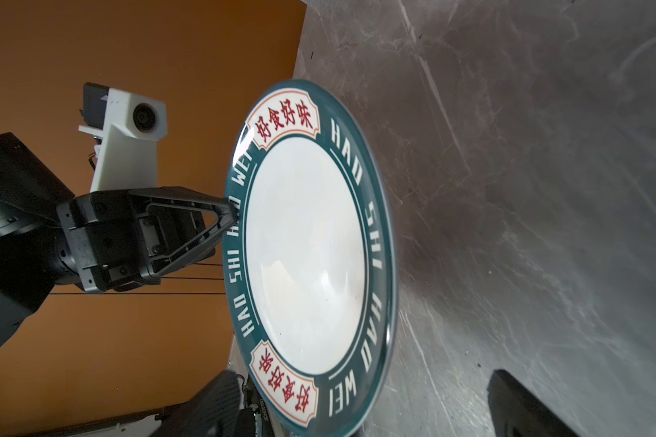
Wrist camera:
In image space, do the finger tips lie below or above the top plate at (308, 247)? below
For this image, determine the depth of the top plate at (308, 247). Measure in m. 0.158
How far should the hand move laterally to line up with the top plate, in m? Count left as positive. +0.033
